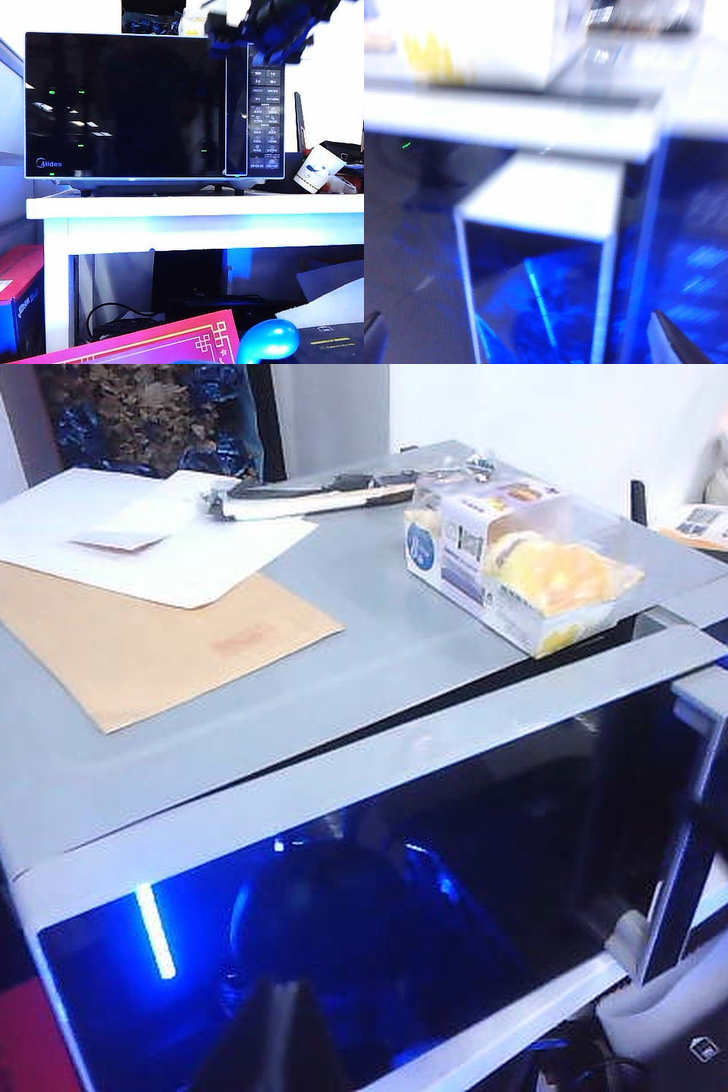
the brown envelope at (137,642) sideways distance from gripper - left: 4.6 inches
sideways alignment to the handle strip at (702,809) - right: 7.6 inches
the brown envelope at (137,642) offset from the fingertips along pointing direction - 12.8 inches
